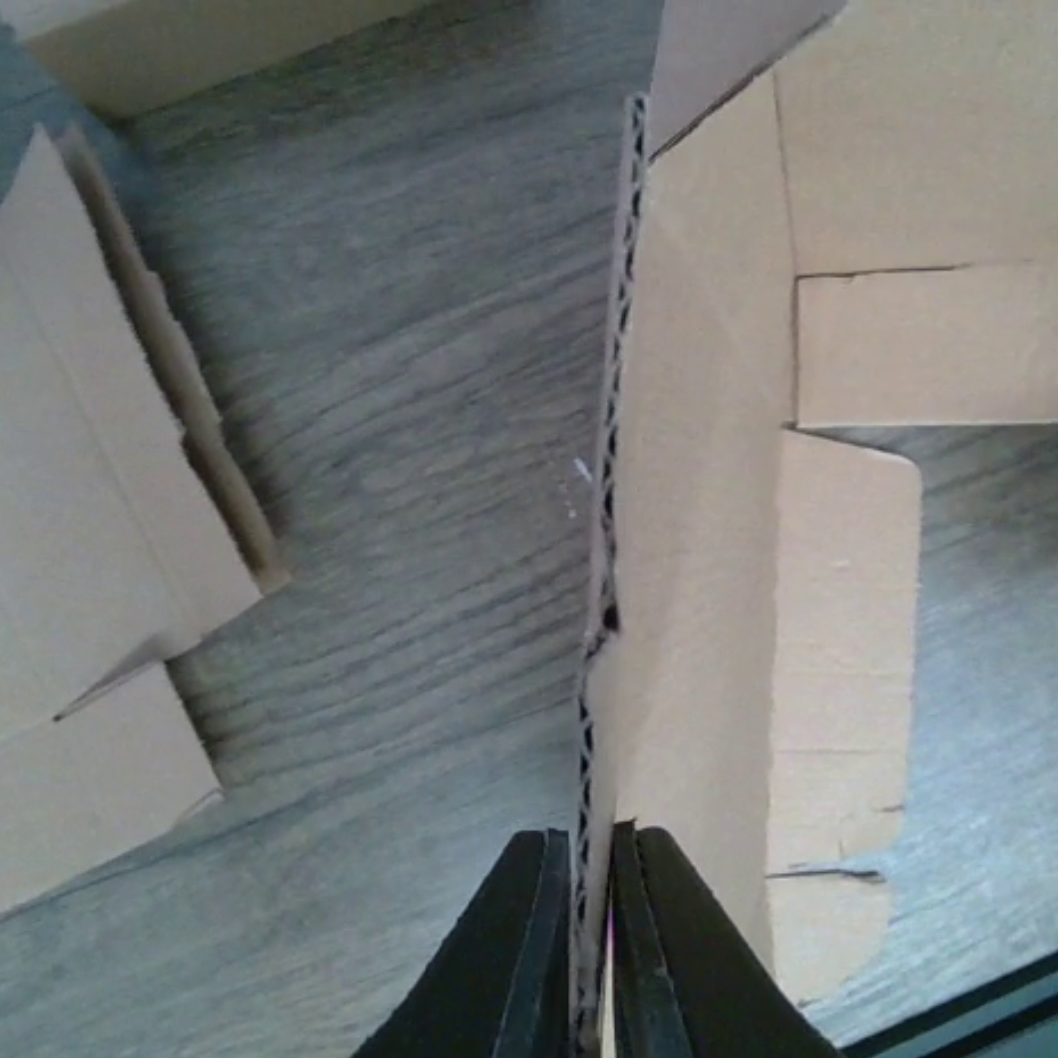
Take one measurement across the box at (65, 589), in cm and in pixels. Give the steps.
Real span: about 26.8 cm
Endpoints: (65, 137), (65, 881)
Apparent span = 881 - 137 = 744 px
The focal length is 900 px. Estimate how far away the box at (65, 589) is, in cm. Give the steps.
Distance = focal length * real span / apparent span = 900 * 26.8 / 744 = 32.4 cm
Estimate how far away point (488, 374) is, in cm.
35.0
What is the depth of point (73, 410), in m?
0.336
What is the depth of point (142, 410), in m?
0.304
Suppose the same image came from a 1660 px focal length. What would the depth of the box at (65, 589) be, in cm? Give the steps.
Distance = focal length * real span / apparent span = 1660 * 26.8 / 744 = 59.8 cm
